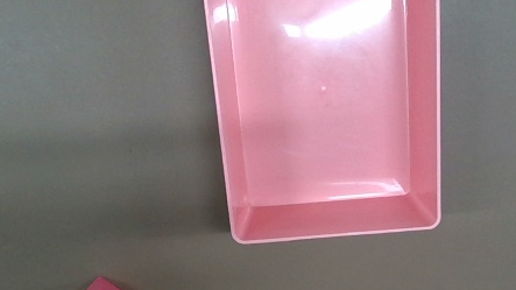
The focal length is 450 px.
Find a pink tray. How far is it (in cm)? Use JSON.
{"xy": [324, 23], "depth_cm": 55.3}
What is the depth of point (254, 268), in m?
0.63
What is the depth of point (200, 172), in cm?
59.8
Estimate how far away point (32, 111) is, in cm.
57.7
